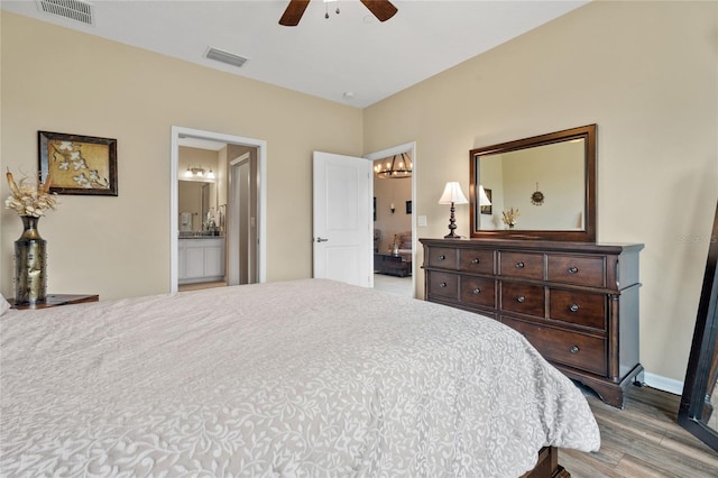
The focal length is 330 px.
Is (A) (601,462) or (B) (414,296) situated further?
(B) (414,296)

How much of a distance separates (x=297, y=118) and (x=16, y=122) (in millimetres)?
2560

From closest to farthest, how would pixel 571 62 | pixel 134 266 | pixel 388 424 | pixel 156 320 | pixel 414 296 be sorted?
pixel 388 424
pixel 156 320
pixel 571 62
pixel 134 266
pixel 414 296

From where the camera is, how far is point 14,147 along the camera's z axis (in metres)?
2.68

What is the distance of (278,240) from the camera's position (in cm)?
404

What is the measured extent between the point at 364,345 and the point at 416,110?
139 inches

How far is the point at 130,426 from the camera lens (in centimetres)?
63

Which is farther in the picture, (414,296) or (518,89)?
(414,296)

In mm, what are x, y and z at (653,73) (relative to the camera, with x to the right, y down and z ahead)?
(2009, -1129, 2279)

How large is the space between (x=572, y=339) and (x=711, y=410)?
0.67m

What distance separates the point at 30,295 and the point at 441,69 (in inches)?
162

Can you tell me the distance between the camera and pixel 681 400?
1.88 metres

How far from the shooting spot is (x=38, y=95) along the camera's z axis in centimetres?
276

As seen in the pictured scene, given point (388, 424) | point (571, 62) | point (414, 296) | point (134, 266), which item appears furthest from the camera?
point (414, 296)

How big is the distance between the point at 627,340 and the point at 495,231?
4.27 feet

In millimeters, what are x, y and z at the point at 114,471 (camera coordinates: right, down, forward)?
(-404, 386, 554)

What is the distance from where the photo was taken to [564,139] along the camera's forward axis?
8.83 feet

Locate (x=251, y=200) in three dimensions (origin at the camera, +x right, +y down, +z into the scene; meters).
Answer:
(-1.51, -0.55, 4.72)

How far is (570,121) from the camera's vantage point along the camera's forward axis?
2674 millimetres

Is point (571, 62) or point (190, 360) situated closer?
point (190, 360)

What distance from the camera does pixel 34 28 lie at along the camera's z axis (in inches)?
108

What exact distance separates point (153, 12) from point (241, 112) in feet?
3.99

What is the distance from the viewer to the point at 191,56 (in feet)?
11.0
